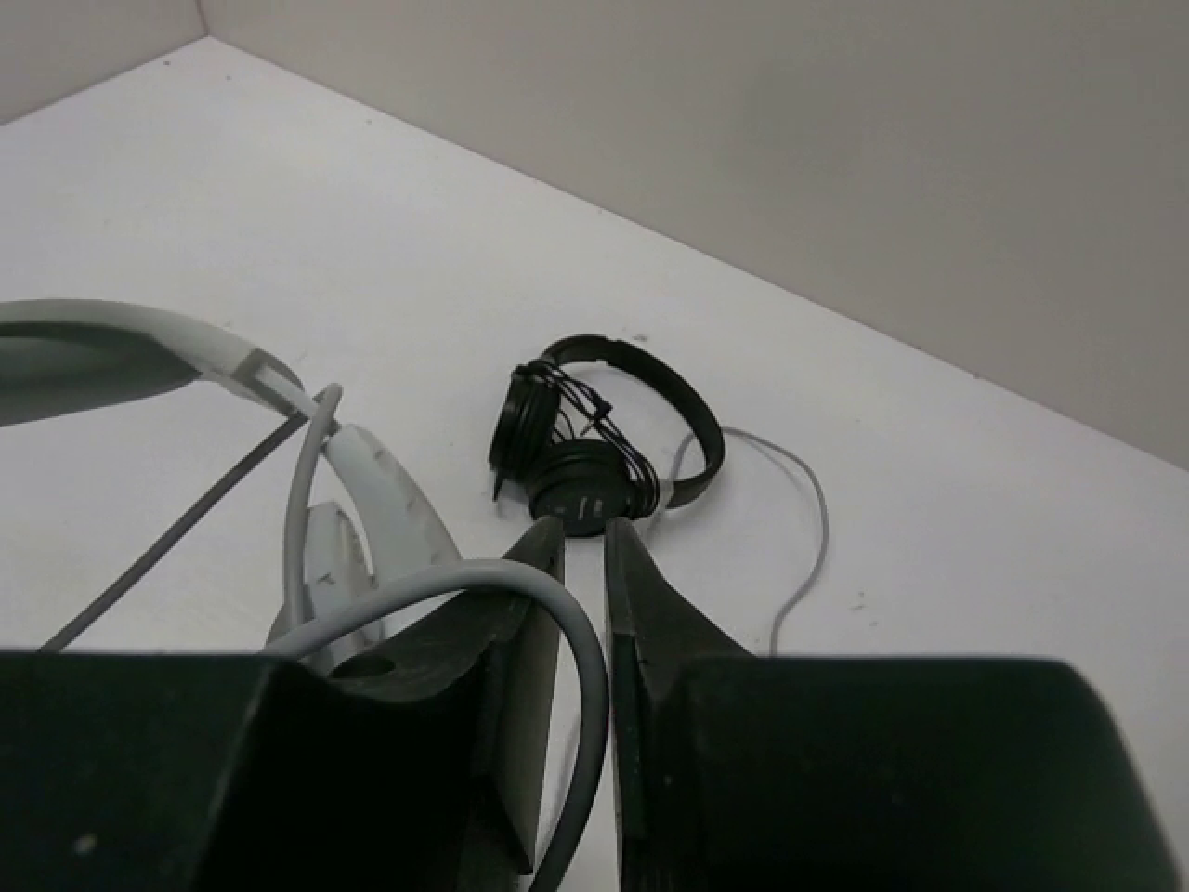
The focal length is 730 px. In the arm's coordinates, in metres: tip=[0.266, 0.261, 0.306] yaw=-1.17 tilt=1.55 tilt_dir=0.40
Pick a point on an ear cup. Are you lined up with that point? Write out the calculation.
Ear cup: pixel (580, 484)
Going straight down, the gripper lands at: (511, 831)
Offset right in the image ≈ 0.022 m
Offset up in the image ≈ 0.183 m
Image right, in the arm's axes = (cos(yaw), sin(yaw)) = (cos(-1.17), sin(-1.17)) = (0.390, -0.921)
Image up, in the arm's axes = (-sin(yaw), cos(yaw)) = (0.921, 0.390)
Move = offset right · image right + offset up · image up = 0.022 · (0.390, -0.921) + 0.183 · (0.921, 0.390) = (0.177, 0.051) m
Goal = tip + move = (0.266, 0.261) + (0.177, 0.051) = (0.443, 0.312) m
Distance to move = √(0.177² + 0.051²) = 0.184 m
Lined up (within 0.02 m)? 0.184 ≥ 0.02, so no
